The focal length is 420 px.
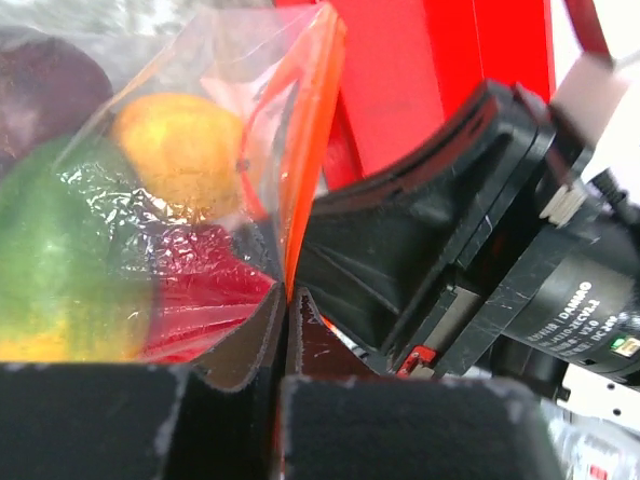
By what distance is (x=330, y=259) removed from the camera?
6.48 inches

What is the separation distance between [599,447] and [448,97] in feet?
2.137

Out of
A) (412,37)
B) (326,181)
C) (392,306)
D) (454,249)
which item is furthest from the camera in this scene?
(412,37)

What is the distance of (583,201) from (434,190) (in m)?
0.040

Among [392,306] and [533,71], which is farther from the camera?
[533,71]

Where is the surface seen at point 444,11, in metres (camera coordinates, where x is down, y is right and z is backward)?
(-0.237, 0.129, -0.439)

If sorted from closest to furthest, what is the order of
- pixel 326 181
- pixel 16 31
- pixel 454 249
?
pixel 454 249
pixel 16 31
pixel 326 181

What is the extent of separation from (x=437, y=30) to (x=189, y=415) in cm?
48.4

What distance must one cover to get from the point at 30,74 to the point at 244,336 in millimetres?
242

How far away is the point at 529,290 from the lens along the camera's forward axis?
5.10 inches

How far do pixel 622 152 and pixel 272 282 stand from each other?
12.4cm

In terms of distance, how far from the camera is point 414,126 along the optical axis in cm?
44.6

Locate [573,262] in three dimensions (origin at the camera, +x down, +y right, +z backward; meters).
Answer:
(0.007, 0.080, -0.134)

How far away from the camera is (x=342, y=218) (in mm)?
153

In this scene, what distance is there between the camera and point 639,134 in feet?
0.382

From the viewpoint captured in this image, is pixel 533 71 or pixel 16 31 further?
pixel 533 71

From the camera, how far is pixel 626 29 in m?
0.117

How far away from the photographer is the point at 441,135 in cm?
15.2

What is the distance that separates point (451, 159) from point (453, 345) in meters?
0.064

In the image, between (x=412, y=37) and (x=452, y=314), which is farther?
(x=412, y=37)

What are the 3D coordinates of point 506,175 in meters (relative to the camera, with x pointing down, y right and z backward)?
(-0.019, 0.054, -0.122)

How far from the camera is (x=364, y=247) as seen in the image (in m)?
0.157

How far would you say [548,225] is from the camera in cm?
11.7
